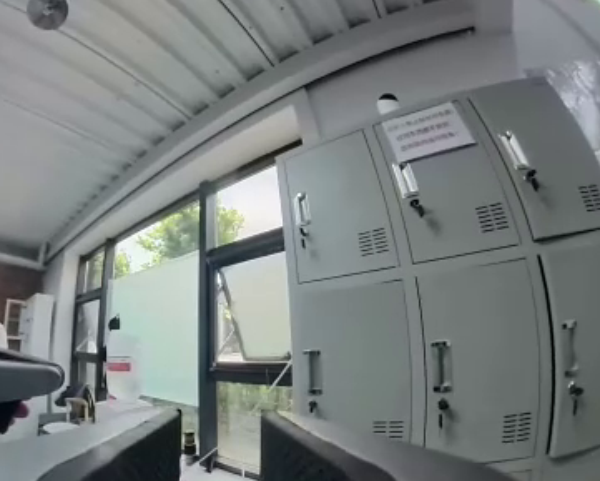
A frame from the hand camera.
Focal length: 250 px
The depth of the spot at column 268, row 327 is 1.6 metres.
The spot at column 210, row 158 lies at roughly 1.8 metres from the camera.
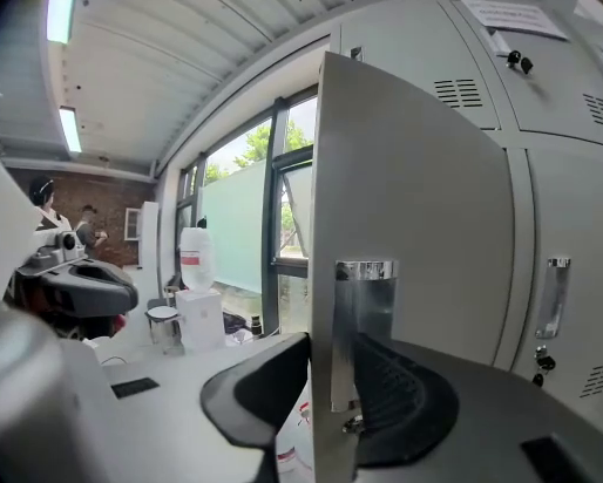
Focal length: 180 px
The depth of the spot at column 263, row 312 is 1.5 metres.
The spot at column 255, row 281 lies at roughly 1.7 metres from the camera.
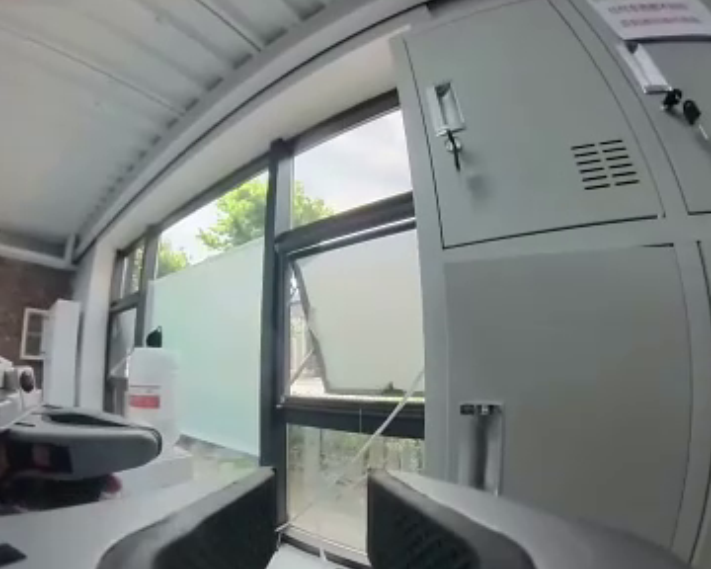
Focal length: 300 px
The depth of the spot at column 149, row 382 is 1.1 metres.
The handle at pixel column 476, row 445 lies at roughly 0.3 metres from the camera.
